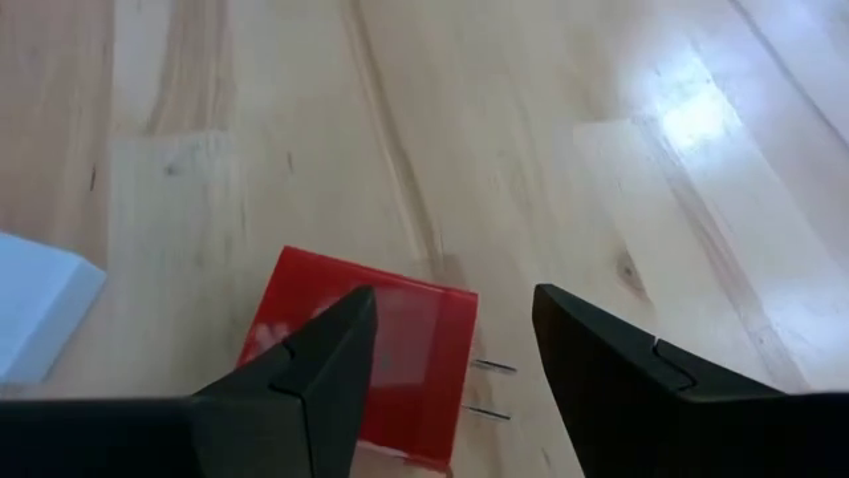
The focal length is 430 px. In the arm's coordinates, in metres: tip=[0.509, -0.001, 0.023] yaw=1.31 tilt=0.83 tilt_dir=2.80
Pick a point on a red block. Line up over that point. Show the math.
Red block: pixel (414, 365)
Going straight down, the gripper lands at: (460, 317)
Gap right in the picture ~ -0.012 m
Gap up in the picture ~ -0.013 m
Picture right, in the arm's axes = (cos(yaw), sin(yaw)) = (cos(1.31), sin(1.31)) = (0.258, 0.966)
Picture up, in the arm's axes = (-sin(yaw), cos(yaw)) = (-0.966, 0.258)
Move = gap right * picture right + gap up * picture up = -0.012 * (0.258, 0.966) + (-0.013) * (-0.966, 0.258) = (0.009, -0.015) m
Target = tip + move = (0.509, -0.001) + (0.009, -0.015) = (0.518, -0.016) m
Distance to move = sqrt(0.009**2 + (-0.015)**2) = 0.017 m
Lined up to begin with (within 0.02 m)? 0.017 < 0.02, so yes
